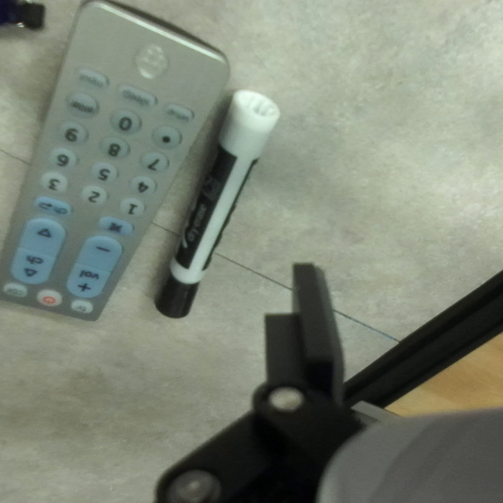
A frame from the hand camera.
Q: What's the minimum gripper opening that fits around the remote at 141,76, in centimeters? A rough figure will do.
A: Roughly 5 centimeters.
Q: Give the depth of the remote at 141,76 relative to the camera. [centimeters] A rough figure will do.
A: Roughly 19 centimeters.
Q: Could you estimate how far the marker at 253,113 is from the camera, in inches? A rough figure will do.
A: Roughly 8 inches.
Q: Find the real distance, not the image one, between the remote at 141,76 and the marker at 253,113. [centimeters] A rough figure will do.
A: Roughly 4 centimeters.
